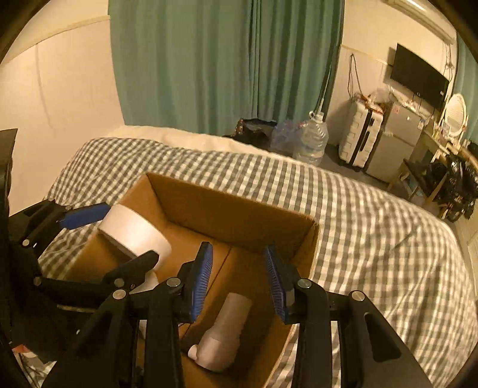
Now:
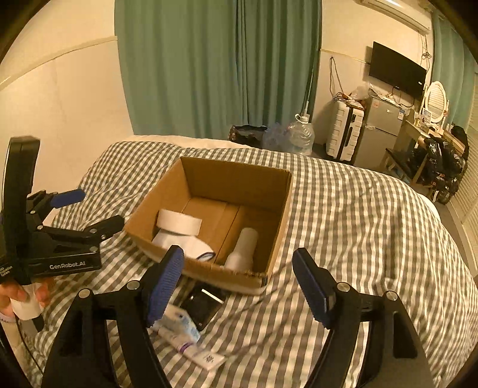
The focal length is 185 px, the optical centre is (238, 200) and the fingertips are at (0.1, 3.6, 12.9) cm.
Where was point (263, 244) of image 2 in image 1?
[257, 320]
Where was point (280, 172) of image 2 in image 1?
[299, 215]
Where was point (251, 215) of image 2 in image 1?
[247, 262]
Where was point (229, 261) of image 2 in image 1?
[205, 344]
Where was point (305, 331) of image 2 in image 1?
out of view
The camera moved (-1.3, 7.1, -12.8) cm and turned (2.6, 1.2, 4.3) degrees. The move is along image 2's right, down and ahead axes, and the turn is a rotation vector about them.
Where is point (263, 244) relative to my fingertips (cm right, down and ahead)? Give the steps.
In image 1: (257, 320)
Lens distortion: too large to triangulate
Depth ≈ 32.9 cm
Right of the camera ≈ 4.5 cm
Down from the camera ≈ 8.1 cm
Offset = (right, down, depth) - fingertips = (4.5, 8.1, 32.9) - (0.1, 3.6, 12.9) = (4.4, 4.5, 20.0) cm
Between the fingers? no
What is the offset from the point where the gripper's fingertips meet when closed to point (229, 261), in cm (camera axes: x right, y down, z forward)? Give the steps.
In image 1: (205, 344)
Lens distortion: too large to triangulate
Depth ≈ 26.9 cm
Right of the camera ≈ -1.3 cm
Down from the camera ≈ 9.2 cm
Offset = (right, down, depth) - fingertips = (-1.3, 9.2, 26.9) - (0.1, 3.6, 12.9) = (-1.4, 5.6, 14.0) cm
Between the fingers? no
